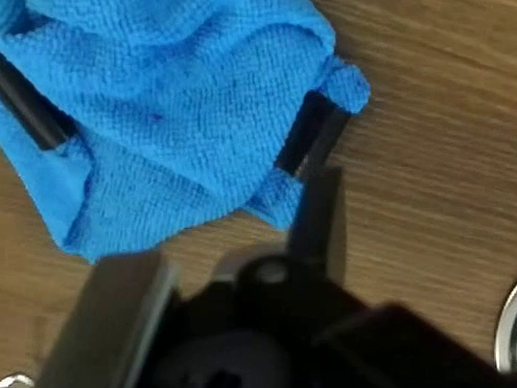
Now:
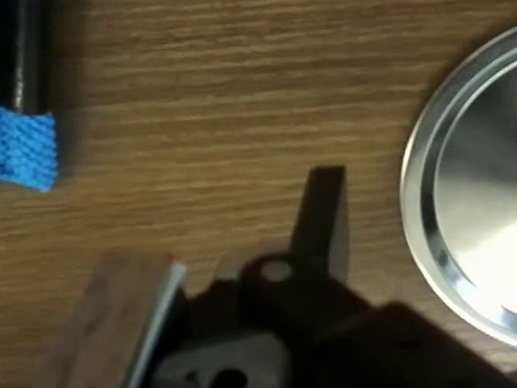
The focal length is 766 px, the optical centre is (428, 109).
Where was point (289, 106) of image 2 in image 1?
[456, 228]
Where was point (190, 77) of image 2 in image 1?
[402, 190]
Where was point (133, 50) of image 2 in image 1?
[374, 162]
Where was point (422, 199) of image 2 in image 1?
[515, 318]
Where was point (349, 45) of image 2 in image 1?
[509, 205]
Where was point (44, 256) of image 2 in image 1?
hidden
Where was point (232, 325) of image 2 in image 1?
on the gripper
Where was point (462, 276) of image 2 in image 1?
out of view
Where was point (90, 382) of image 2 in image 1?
on the gripper
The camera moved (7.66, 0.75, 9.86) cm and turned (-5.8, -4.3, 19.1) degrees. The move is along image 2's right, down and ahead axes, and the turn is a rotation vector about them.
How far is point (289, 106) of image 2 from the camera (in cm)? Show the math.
Same point in image 1: (456, 228)
Lens distortion: small
Corrected for the turn = (456, 228) rotated by (5.8, 4.3, -19.1) degrees = (537, 126)
Disparity in x = 537 - 289 = 248 px
Pixels from centre = 537 - 428 = 109 px
Depth = (focal length × move right - pixels from centre × move ahead) / disparity = (766 × 7.66 - 109 × 9.86) / 248 = (5867.56 - 1074.74) / 248 = 4792.82 / 248 = 19.3 cm
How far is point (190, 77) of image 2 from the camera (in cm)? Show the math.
Same point in image 1: (402, 190)
Lens distortion: small
Corrected for the turn = (402, 190) rotated by (5.8, 4.3, -19.1) degrees = (474, 108)
Disparity in x = 474 - 190 = 284 px
Pixels from centre = 474 - 428 = 46 px
Depth = (focal length × move right - pixels from centre × move ahead) / disparity = (766 × 7.66 - 46 × 9.86) / 284 = (5867.56 - 453.56) / 284 = 5414 / 284 = 19.1 cm
